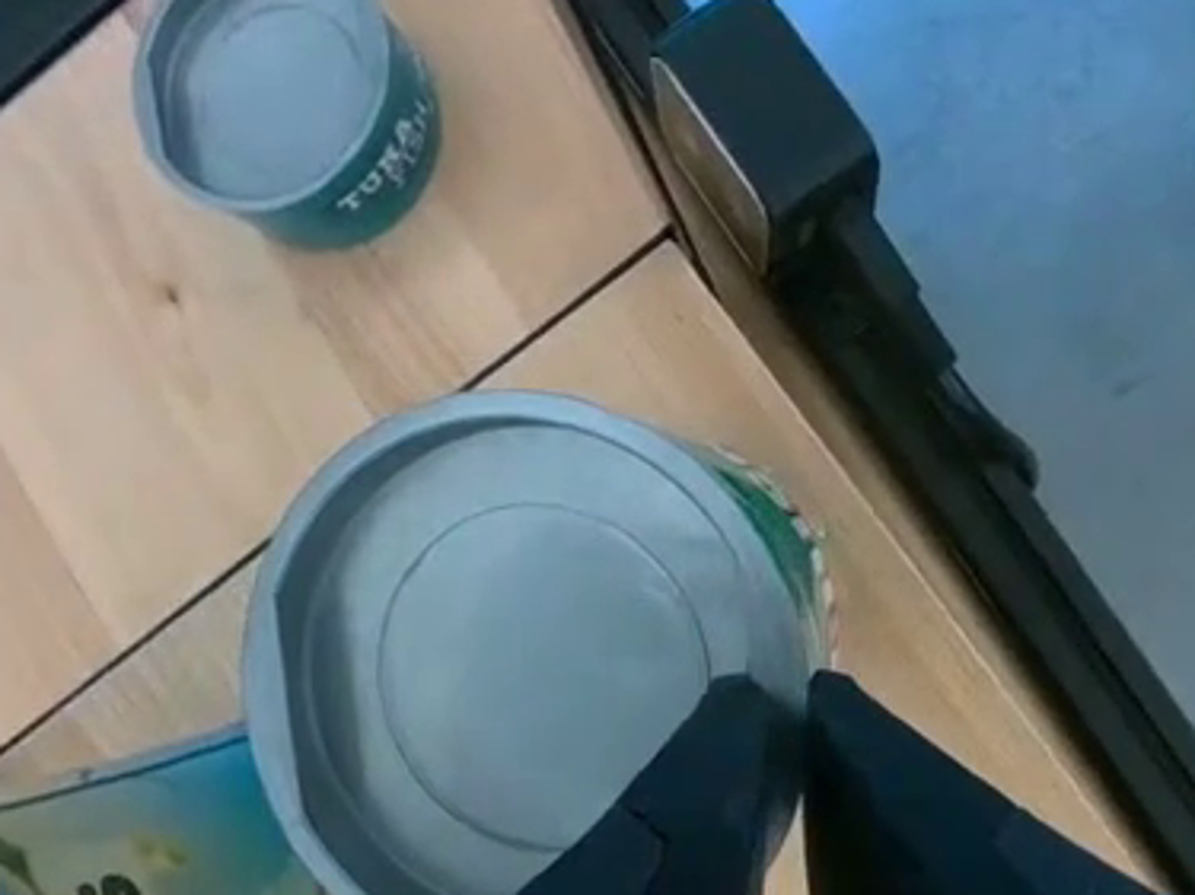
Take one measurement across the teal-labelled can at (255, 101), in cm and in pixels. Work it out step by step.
Actual size ≈ 7.0 cm
Edges: (135, 101), (434, 101)
Size in pixels = 434 - 135 = 299 px
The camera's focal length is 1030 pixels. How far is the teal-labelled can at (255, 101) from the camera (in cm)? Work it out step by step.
Depth = focal length · actual size / size in pixels = 1030 · 7.0 / 299 = 24.1 cm
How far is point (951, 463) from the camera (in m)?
0.242
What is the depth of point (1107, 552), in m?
1.057
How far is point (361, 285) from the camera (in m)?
0.271
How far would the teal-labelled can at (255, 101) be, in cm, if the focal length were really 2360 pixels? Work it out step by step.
Depth = focal length · actual size / size in pixels = 2360 · 7.0 / 299 = 55.3 cm
